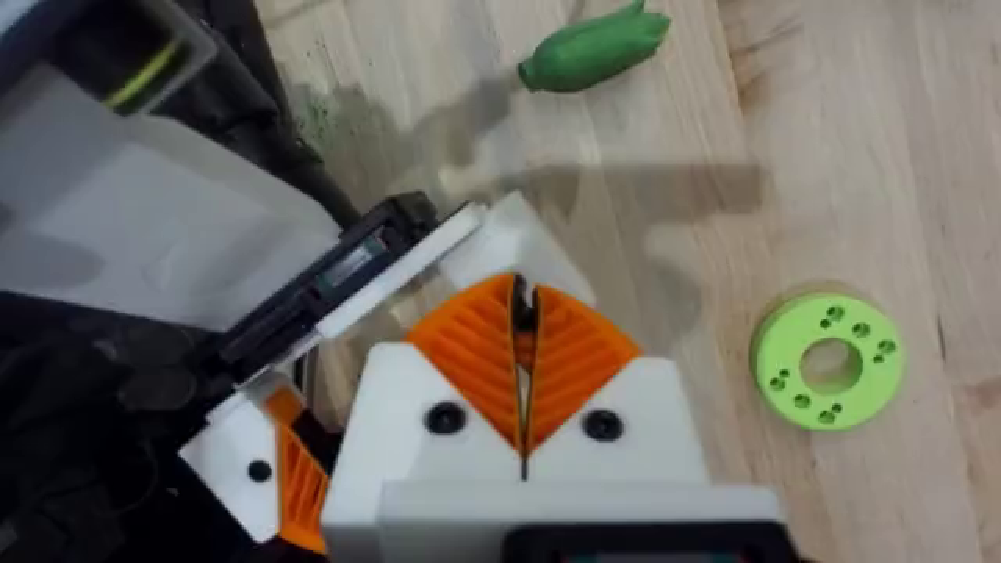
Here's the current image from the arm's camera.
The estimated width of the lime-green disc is 3in.
